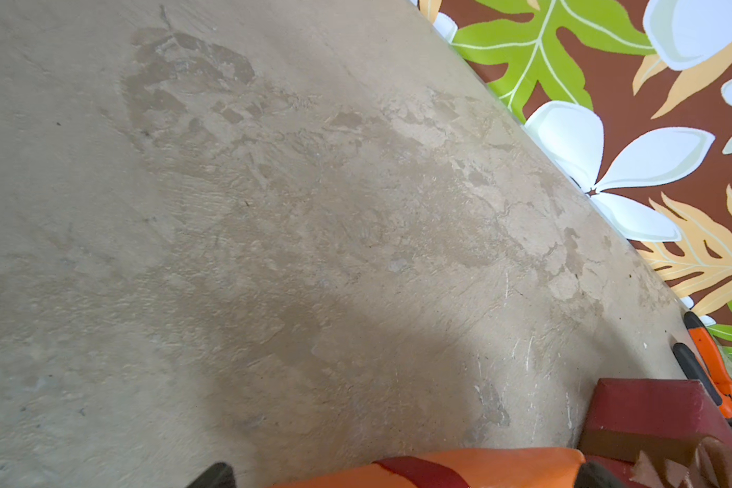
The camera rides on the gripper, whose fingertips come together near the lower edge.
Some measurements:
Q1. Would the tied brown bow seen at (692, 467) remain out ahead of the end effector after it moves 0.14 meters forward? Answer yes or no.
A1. No.

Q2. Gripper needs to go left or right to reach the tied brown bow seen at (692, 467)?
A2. Right.

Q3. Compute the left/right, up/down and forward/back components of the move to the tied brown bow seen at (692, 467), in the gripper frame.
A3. Right by 0.155 meters, down by 0.082 meters and forward by 0.067 meters.

